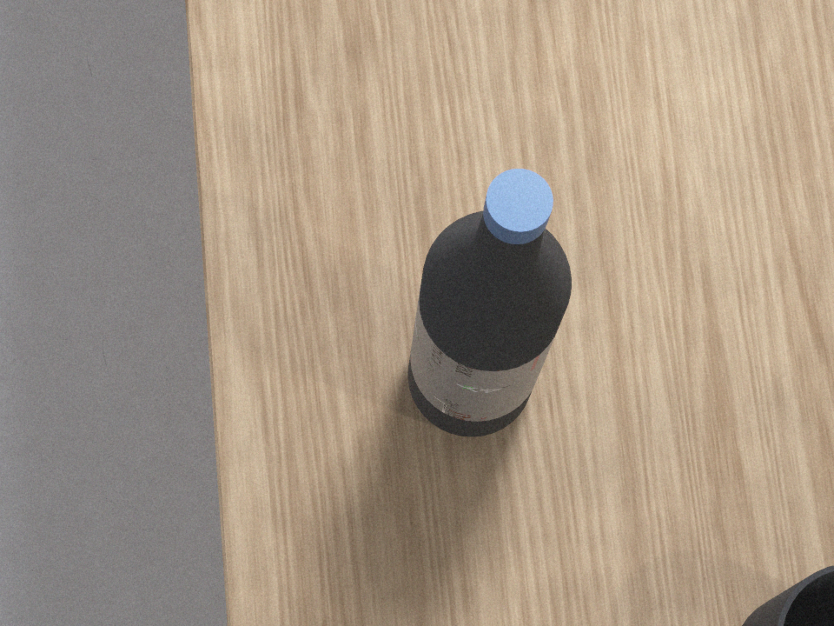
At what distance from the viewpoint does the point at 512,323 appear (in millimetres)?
881

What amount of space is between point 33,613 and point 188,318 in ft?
1.193

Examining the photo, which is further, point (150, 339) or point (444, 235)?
point (150, 339)

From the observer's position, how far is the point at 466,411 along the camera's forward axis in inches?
40.05

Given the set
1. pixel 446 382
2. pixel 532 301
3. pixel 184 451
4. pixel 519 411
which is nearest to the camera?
pixel 532 301

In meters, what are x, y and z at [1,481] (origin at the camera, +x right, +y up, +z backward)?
(-0.452, -0.183, -1.951)

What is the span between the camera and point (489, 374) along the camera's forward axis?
937mm

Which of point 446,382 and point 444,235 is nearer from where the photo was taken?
point 444,235

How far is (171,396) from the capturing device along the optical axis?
1988mm

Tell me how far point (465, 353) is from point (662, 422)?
21.6 cm

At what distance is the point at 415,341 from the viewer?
990 mm

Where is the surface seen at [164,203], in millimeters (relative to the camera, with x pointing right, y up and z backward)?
(-289, 125, -2054)

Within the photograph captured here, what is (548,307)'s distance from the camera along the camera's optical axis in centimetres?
88.8

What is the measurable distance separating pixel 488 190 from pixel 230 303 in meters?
0.331

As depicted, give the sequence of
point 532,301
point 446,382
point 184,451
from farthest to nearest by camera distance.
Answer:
1. point 184,451
2. point 446,382
3. point 532,301

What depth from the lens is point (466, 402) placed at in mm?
999

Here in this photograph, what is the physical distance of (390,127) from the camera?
1.132 meters

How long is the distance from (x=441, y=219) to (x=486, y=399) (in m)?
0.167

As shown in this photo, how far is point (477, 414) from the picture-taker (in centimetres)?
102.1

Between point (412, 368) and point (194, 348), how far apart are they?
997 millimetres

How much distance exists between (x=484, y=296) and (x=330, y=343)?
23.8 cm

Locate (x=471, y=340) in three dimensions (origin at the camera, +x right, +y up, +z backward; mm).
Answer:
(27, -14, -894)
